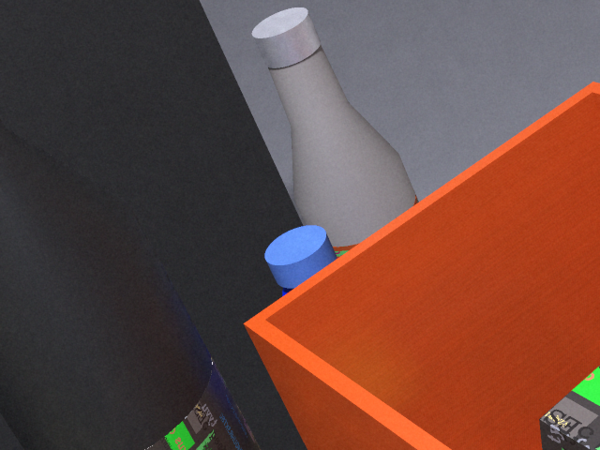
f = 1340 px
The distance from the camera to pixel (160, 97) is 0.913 m.
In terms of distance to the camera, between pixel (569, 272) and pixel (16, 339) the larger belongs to pixel (569, 272).
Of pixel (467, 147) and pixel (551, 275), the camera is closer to pixel (551, 275).
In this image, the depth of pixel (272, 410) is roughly 1.017 m.
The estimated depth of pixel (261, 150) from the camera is 0.979 m.
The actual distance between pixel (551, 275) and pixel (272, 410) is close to 0.432 m.
